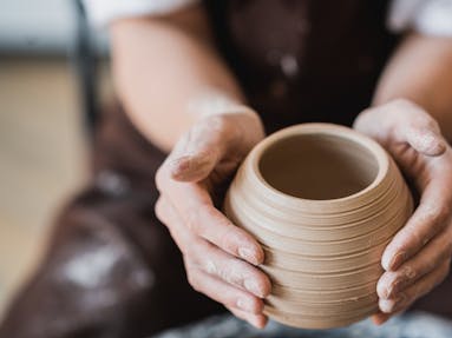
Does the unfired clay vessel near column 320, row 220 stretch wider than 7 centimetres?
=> yes
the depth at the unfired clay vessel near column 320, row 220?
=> about 807 millimetres
